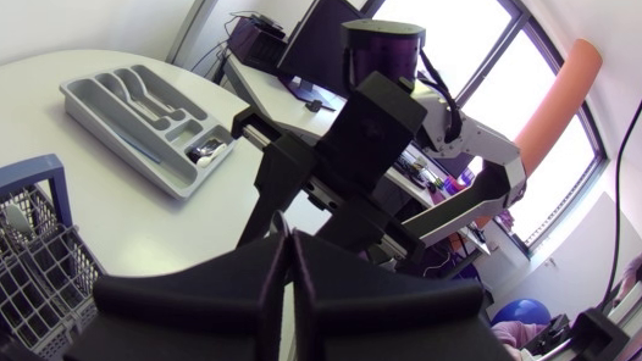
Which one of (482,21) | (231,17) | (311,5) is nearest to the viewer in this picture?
(311,5)

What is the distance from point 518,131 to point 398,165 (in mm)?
1765

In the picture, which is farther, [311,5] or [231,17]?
[231,17]

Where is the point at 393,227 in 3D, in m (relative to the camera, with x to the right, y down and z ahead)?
(0.049, 0.032, 0.181)

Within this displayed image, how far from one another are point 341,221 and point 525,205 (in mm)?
3383

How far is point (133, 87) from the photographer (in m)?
0.529

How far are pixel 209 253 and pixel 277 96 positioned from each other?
36.66 inches

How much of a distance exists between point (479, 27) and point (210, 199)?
2591 mm

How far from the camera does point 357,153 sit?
17.0 cm

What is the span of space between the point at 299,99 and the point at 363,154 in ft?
4.120

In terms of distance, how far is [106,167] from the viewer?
0.372 metres

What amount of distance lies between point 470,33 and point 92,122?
266.5 centimetres

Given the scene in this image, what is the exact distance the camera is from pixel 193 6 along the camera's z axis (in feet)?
2.358

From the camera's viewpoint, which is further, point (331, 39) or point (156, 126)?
point (331, 39)

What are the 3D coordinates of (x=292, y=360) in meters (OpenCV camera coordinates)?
(-0.035, 0.270, 0.349)

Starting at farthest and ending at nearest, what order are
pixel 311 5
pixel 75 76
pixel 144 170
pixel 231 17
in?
pixel 231 17, pixel 311 5, pixel 75 76, pixel 144 170

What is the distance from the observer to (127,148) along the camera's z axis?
14.82 inches

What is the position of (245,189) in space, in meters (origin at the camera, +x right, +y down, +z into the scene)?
(-0.162, 0.021, 0.585)

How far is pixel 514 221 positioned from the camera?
2638 millimetres

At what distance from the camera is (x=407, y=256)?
181 millimetres

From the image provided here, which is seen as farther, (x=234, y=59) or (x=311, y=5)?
(x=234, y=59)

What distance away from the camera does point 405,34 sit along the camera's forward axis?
0.162 meters

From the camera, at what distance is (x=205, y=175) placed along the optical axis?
48.9cm
